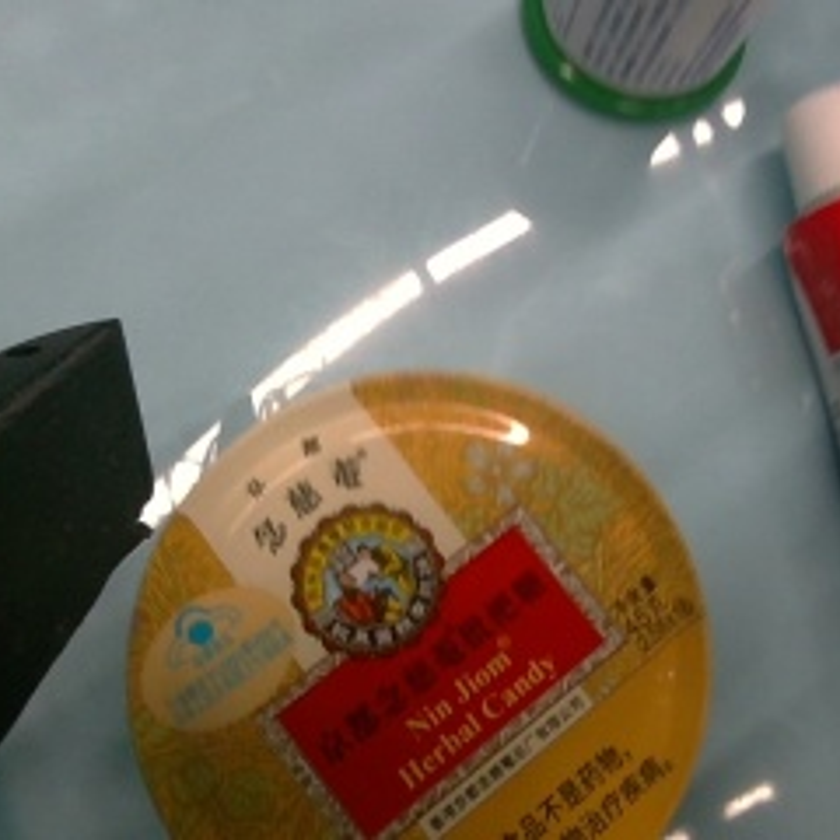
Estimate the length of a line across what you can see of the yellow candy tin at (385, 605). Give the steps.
Actual size ≈ 6.8 cm
Edges: (142, 603), (702, 609)
Size in pixels = √((702 − 142)² + (609 − 603)²) = 560 px
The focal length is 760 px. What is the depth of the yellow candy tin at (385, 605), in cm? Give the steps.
Distance from the camera = focal length × actual size ÷ size in pixels = 760 × 6.8 ÷ 560 = 9.2 cm
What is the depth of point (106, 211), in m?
0.121
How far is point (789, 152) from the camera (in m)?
0.119
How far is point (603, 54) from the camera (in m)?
0.117
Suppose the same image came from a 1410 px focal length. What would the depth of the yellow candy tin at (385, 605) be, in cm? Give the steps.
Distance from the camera = focal length × actual size ÷ size in pixels = 1410 × 6.8 ÷ 560 = 17.1 cm
